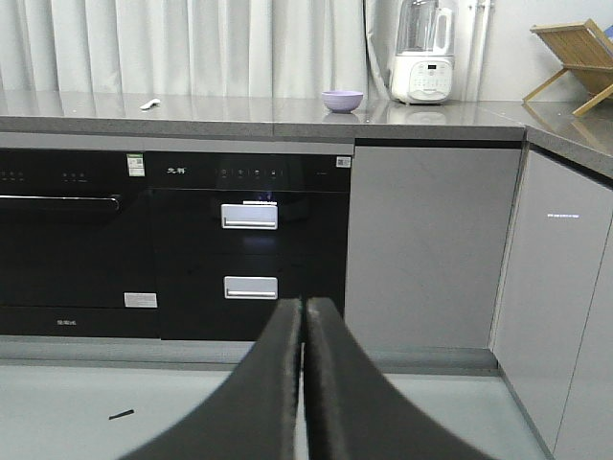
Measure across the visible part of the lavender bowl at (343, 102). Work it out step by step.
Real size ≈ 11.2 cm
Edges: (324, 102), (360, 102)
Size in pixels = 360 − 324 = 36 px
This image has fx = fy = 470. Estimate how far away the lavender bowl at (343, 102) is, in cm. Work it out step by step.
Depth = focal length × real size ÷ size in pixels = 470 × 11.2 ÷ 36 = 146.2 cm
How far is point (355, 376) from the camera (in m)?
0.08
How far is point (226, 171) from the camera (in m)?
1.36
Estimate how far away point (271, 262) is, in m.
1.46
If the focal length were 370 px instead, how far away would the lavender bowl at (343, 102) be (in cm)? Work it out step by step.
Depth = focal length × real size ÷ size in pixels = 370 × 11.2 ÷ 36 = 115.1 cm
